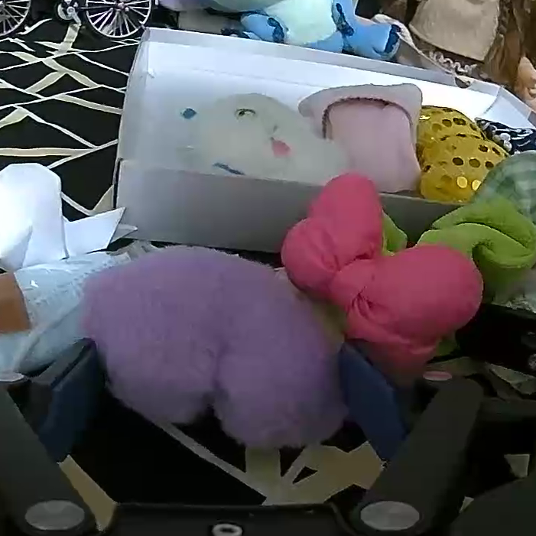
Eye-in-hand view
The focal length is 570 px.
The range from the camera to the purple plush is 0.141 m.
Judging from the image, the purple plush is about 0.067 m long.
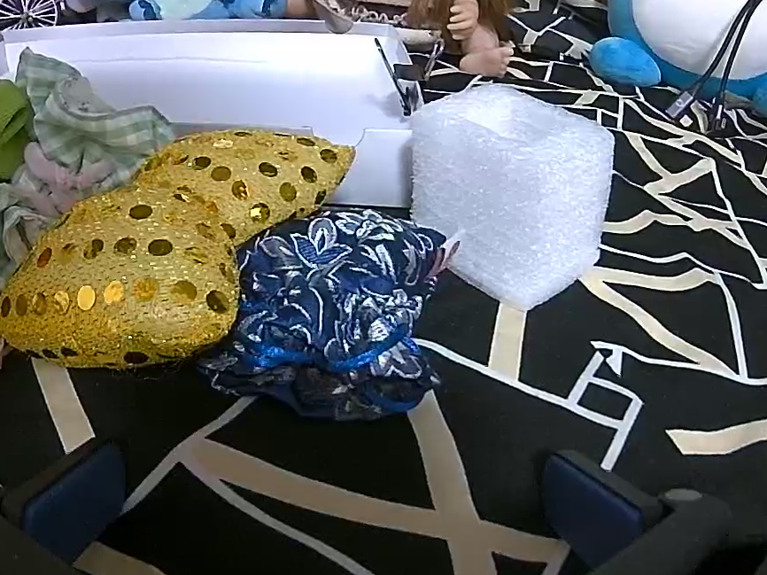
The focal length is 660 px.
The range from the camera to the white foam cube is 0.206 m.
